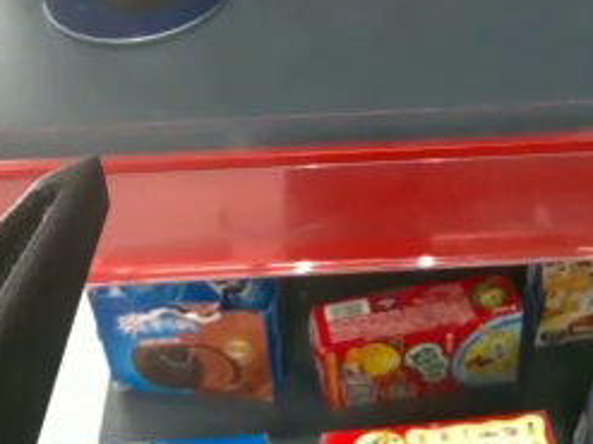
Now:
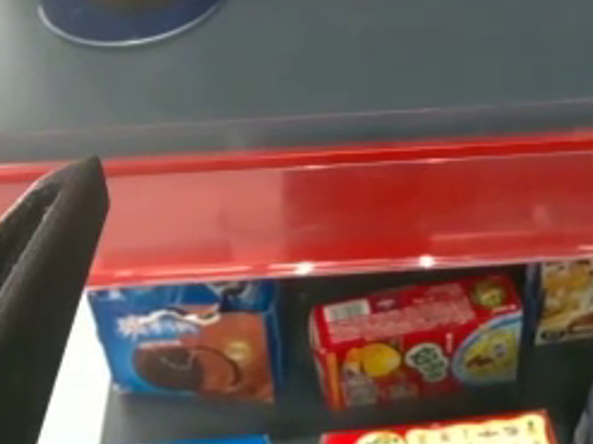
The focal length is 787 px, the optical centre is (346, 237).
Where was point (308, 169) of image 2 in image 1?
[310, 168]
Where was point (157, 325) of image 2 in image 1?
[157, 322]
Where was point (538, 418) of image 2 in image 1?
[538, 419]
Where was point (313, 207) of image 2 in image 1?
[314, 206]
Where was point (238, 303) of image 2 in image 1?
[239, 301]
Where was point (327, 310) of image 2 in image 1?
[328, 309]
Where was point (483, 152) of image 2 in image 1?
[487, 152]
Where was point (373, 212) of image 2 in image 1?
[376, 211]
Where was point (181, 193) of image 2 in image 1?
[184, 190]
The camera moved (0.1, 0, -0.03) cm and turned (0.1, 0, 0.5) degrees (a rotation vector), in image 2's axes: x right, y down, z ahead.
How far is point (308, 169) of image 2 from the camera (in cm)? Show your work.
Same point in image 1: (310, 168)
Lens distortion: small
Without the rotation = (310, 168) rotated by (-0.1, 0, -0.5) degrees = (309, 170)
Parallax in x = 309 - 308 = 1 px, too small to triangulate
Depth ≈ 22.3 cm
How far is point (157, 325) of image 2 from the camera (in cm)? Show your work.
Same point in image 1: (157, 322)
Lens distortion: small
Without the rotation = (157, 322) rotated by (-0.1, 0, -0.5) degrees = (158, 325)
Parallax in x = 158 - 157 = 1 px, too small to triangulate
Depth ≈ 56.0 cm
